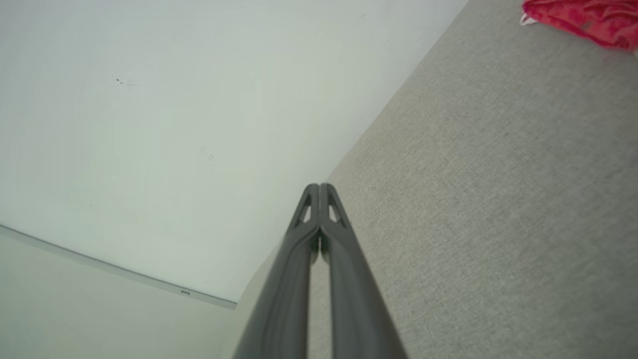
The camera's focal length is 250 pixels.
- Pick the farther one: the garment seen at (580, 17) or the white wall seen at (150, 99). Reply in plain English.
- It's the white wall.
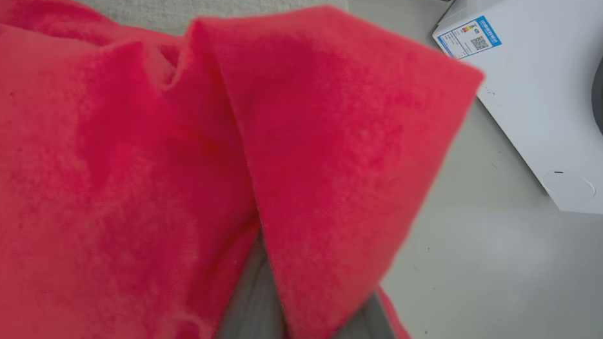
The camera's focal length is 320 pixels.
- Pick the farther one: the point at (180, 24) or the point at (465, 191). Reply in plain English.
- It's the point at (465, 191).
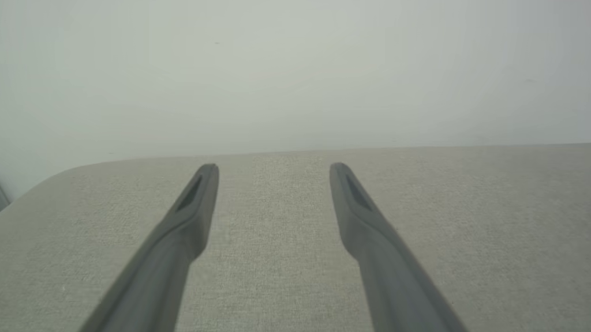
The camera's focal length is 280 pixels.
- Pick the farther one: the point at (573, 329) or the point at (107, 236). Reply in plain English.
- It's the point at (107, 236).
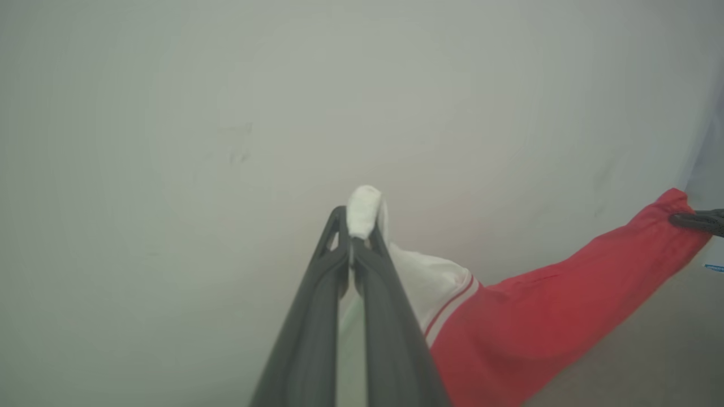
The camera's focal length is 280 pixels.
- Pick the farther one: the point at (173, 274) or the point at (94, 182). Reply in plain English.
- It's the point at (173, 274).
